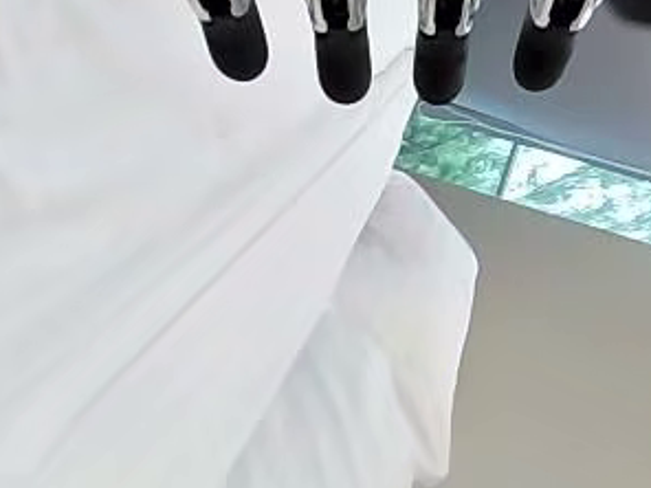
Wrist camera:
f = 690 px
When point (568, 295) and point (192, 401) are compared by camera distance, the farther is point (568, 295).
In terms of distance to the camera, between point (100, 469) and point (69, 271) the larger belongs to point (100, 469).
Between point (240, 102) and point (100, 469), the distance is 0.260 meters.
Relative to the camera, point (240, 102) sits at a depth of 0.501 meters.
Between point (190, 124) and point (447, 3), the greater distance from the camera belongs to point (190, 124).
